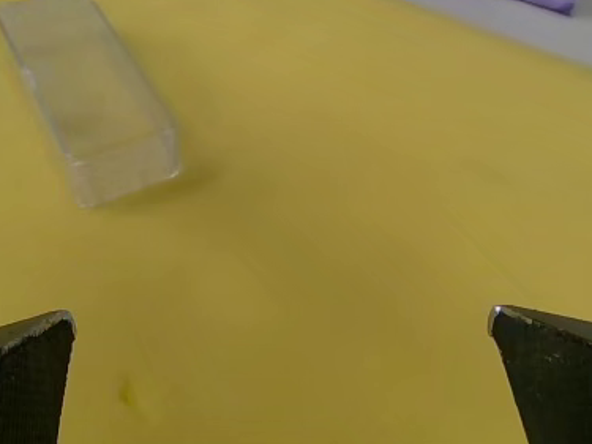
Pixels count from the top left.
Find the distance between the point at (60, 147) and the camera. Use inches.
Answer:
7.7 inches
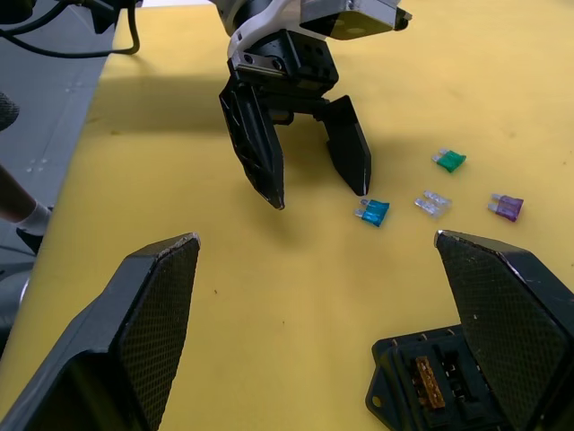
Find the distance between the point at (298, 53) and the camera. Use inches.
Answer:
8.7 inches
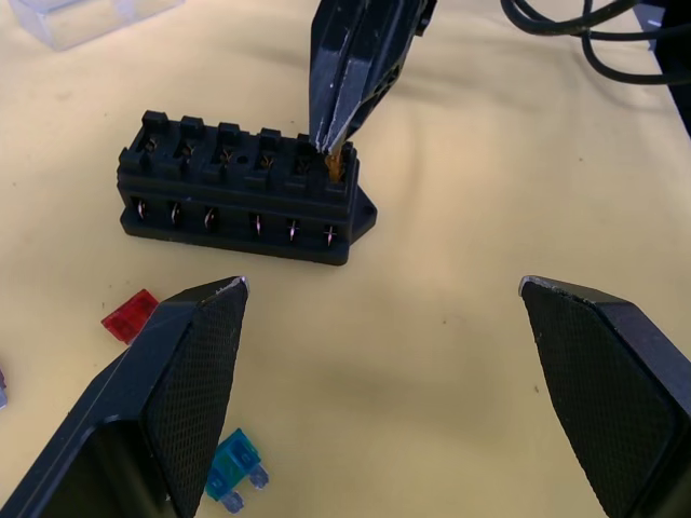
Find the distance between the point at (76, 70) and the camera. Use inches.
Answer:
9.9 inches
